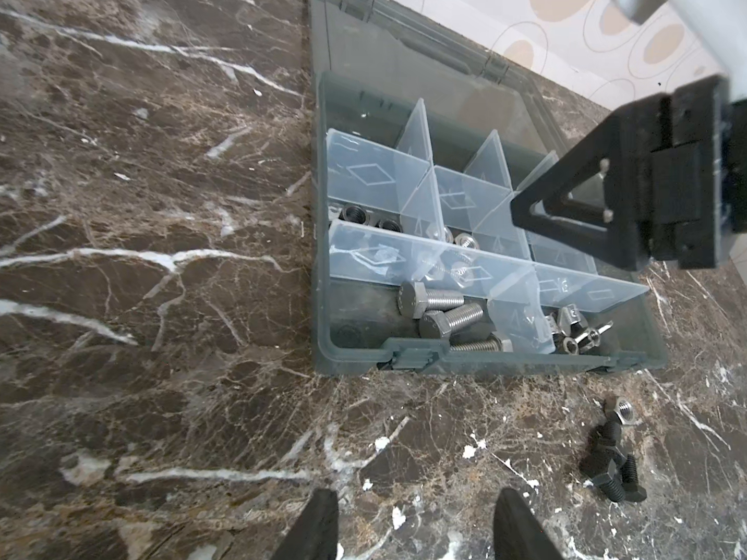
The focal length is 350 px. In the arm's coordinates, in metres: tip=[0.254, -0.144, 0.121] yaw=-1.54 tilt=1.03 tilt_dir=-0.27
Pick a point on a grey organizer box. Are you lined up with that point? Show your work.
Grey organizer box: pixel (431, 171)
Spot straight below the gripper: (314, 512)
Offset right in the image ~ 0.041 m
Offset up in the image ~ 0.195 m
Image right, in the arm's axes = (cos(yaw), sin(yaw)) = (cos(-1.54), sin(-1.54)) = (0.031, -1.000)
Image up, in the arm's axes = (-sin(yaw), cos(yaw)) = (1.000, 0.031)
Move = offset right * image right + offset up * image up = 0.041 * (0.031, -1.000) + 0.195 * (1.000, 0.031) = (0.196, -0.035) m
New position = tip + move = (0.254, -0.144) + (0.196, -0.035) = (0.450, -0.179) m
Length of the move = sqrt(0.196**2 + (-0.035)**2) = 0.199 m
Lined up (within 0.02 m)? 0.199 >= 0.02, so no
